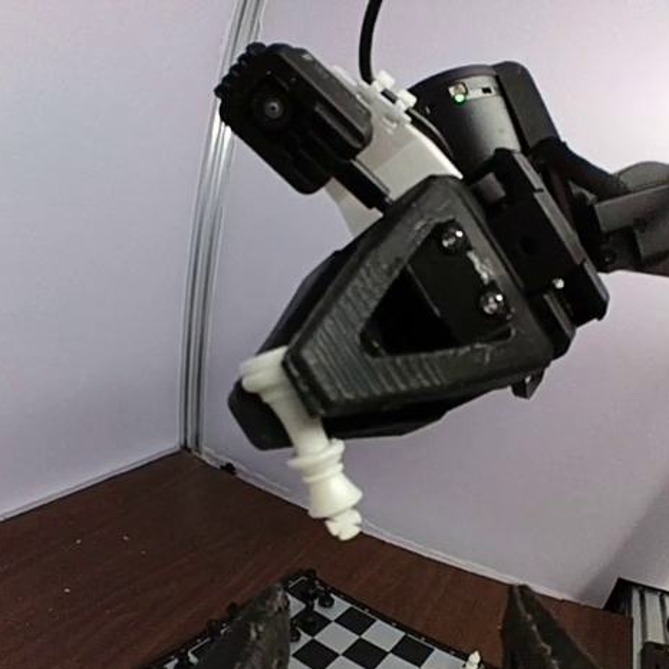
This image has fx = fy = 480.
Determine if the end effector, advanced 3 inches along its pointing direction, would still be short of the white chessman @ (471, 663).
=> yep
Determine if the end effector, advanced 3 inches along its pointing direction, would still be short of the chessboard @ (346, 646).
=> yep
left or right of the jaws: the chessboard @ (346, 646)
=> left
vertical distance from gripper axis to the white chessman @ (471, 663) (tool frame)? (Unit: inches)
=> 11.8 inches down
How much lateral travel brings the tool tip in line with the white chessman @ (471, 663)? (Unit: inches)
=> 2.6 inches right
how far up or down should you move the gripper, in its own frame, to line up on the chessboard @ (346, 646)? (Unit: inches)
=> 12.2 inches down
